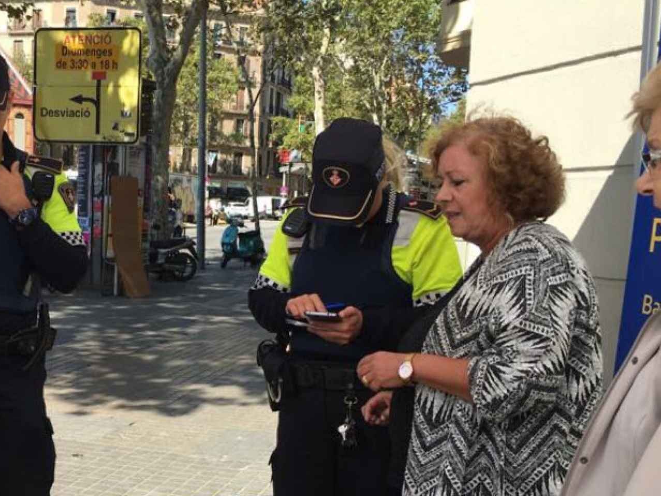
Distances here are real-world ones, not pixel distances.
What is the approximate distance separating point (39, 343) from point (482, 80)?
11.7 feet

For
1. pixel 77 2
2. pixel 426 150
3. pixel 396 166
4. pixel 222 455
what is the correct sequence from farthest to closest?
pixel 77 2
pixel 222 455
pixel 396 166
pixel 426 150

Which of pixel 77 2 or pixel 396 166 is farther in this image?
pixel 77 2

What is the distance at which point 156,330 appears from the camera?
9.94 m

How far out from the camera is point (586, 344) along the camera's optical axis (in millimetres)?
1978

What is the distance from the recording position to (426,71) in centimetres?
3533

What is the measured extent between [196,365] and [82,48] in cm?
578

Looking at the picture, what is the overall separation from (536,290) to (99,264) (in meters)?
12.4

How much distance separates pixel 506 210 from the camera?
2.14 m

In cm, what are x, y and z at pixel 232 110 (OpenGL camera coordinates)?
(-916, 1283, -7621)

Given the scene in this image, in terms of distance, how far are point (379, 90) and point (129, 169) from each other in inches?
810

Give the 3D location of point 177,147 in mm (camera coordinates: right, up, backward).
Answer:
(-12421, 8177, -66151)

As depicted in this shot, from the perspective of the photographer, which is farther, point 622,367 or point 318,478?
point 318,478

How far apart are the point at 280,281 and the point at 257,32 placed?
20105 millimetres

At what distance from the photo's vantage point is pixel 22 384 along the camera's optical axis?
8.95ft

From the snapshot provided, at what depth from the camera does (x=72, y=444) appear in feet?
18.1

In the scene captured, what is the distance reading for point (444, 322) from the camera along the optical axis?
2.09 m

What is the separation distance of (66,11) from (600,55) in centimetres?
7337

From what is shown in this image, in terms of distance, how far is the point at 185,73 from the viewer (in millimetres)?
53623

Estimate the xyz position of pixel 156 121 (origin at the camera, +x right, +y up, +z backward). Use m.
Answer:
(-3.33, 2.43, -15.54)

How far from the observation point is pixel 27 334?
276 cm

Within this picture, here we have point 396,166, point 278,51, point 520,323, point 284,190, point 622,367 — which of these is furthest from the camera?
point 284,190

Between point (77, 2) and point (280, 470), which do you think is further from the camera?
point (77, 2)
